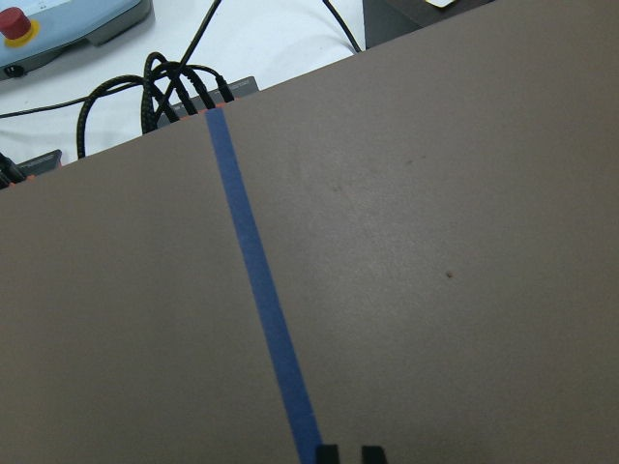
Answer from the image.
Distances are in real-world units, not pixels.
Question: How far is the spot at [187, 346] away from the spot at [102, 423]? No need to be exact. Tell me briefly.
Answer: That's roughly 2 inches.

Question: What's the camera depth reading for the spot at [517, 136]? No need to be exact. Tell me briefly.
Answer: It's about 8 inches away.

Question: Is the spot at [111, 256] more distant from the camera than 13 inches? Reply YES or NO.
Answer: NO

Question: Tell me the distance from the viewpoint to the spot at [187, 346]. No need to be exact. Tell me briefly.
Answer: That's 8 inches.

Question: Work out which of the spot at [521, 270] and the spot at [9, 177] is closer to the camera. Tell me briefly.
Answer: The spot at [521, 270] is nearer the lens.

